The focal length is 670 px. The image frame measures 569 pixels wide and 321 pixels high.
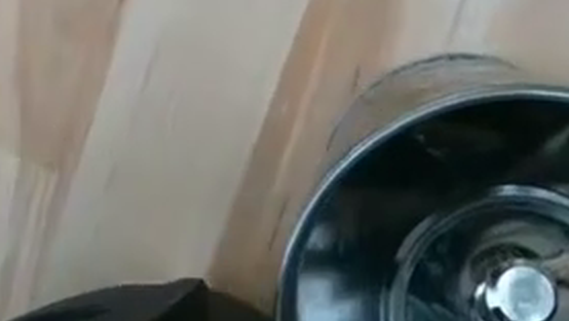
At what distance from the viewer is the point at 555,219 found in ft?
0.381

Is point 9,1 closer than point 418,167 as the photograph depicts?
No

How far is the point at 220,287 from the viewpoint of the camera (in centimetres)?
21.0

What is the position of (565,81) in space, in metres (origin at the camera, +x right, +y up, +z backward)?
(0.084, 0.024, -0.189)

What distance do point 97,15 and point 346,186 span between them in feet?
0.359

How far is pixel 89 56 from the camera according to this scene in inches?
7.82

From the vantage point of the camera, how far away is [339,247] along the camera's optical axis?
119 mm

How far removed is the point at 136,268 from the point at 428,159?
122mm

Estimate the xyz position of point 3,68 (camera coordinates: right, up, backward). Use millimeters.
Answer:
(-77, 25, -201)

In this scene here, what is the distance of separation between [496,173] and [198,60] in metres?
0.105

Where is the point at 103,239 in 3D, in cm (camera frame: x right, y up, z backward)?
(-5.3, -2.4, -20.9)

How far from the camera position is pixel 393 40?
0.191 metres

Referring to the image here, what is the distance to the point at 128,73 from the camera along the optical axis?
199 mm

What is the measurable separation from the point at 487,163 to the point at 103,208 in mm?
128

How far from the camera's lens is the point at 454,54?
0.623 feet

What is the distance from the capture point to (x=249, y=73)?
0.196 metres

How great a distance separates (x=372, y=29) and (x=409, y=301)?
9.5cm

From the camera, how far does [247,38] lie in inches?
7.64

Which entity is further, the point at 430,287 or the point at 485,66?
the point at 485,66

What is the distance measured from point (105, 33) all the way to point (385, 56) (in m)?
0.078

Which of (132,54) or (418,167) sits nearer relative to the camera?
(418,167)
